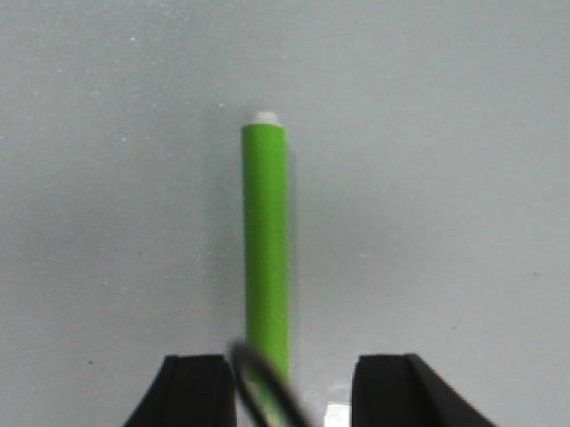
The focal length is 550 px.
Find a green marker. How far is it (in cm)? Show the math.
Location: (264, 134)
Opposite edges: (263, 112), (268, 360)
Apparent size = √((268 - 263)² + (360 - 112)²) = 248 px
Physical size ≈ 9.4 cm
Depth = focal length × physical size / apparent size = 550 × 9.4 / 248 = 20.8 cm
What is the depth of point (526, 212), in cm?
20.9
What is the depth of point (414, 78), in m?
0.210
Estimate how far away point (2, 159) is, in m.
0.210
